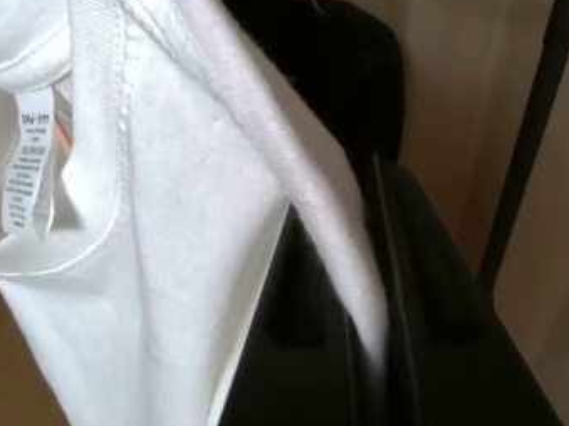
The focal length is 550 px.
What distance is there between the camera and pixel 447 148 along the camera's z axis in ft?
3.016

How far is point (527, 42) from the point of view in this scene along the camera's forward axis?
28.51 inches

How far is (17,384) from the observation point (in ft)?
4.820

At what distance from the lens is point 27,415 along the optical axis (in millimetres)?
1407

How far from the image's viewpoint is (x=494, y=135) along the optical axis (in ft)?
2.755

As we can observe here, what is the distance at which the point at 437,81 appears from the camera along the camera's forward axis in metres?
0.854

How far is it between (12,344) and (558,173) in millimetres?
1463

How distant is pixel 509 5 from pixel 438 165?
0.309 metres

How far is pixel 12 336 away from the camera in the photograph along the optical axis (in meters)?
1.585

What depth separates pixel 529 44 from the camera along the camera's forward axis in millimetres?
723

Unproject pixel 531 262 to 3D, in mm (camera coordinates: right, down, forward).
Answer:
(427, 86, 915)

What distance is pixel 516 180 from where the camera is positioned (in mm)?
497

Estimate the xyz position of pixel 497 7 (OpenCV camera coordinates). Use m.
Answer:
(0.296, -0.285, 0.726)

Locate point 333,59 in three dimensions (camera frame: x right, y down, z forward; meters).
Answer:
(0.066, -0.205, 0.719)
